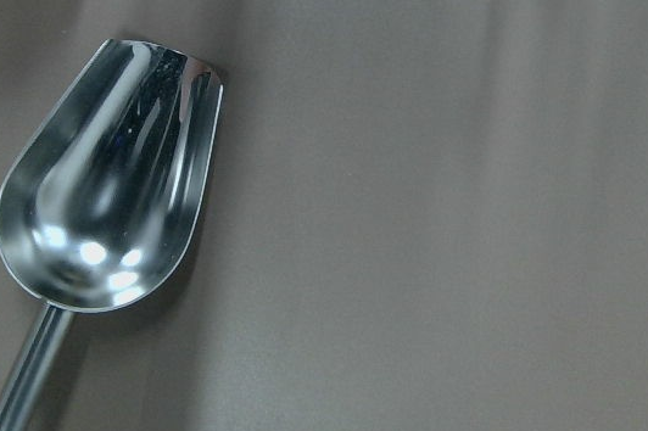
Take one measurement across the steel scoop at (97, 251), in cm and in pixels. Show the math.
Actual span ~ 9.3 cm
Opposite edges: (3, 183), (154, 293)
Apparent span = sqrt((154 - 3)**2 + (293 - 183)**2) = 187 px
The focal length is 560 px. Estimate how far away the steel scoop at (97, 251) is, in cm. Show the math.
Depth = focal length * actual span / apparent span = 560 * 9.3 / 187 = 27.9 cm
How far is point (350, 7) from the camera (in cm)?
32.6
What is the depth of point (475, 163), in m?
0.322
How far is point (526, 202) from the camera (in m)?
0.321
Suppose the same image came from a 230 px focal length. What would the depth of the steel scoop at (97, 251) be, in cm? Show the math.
Depth = focal length * actual span / apparent span = 230 * 9.3 / 187 = 11.4 cm
